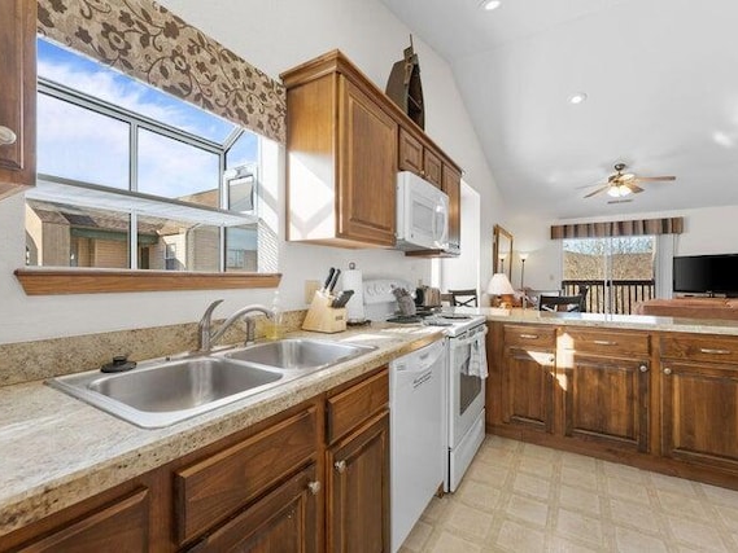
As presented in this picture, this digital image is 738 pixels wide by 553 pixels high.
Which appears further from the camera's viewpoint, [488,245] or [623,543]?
[488,245]

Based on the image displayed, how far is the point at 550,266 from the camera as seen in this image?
7.55 metres

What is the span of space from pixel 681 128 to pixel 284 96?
508 centimetres

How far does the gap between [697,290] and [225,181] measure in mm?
7816

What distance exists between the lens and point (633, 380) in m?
2.12

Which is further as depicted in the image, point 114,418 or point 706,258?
point 706,258

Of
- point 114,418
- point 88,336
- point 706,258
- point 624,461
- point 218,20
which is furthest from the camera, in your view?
point 706,258

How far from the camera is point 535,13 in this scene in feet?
10.1

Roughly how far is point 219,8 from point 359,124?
69cm

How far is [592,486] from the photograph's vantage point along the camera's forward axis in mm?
1962

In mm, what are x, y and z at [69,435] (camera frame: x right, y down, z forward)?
(-512, 272, 610)

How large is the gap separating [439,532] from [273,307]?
1266 mm

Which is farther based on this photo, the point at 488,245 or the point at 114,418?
the point at 488,245

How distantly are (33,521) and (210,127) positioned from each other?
2465 mm

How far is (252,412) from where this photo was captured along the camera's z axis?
2.48 ft

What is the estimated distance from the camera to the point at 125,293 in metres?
1.12

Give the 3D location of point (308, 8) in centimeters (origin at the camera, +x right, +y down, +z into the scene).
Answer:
(-31, -138, 183)

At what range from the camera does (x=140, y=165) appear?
256cm

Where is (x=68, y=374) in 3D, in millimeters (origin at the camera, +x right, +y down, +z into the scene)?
(-815, 267, 967)

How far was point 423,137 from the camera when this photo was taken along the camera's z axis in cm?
233

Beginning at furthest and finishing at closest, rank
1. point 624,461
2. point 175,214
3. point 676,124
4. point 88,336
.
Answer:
point 676,124, point 624,461, point 175,214, point 88,336

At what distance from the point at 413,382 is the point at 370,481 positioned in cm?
42

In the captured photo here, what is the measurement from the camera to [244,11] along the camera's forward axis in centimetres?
149
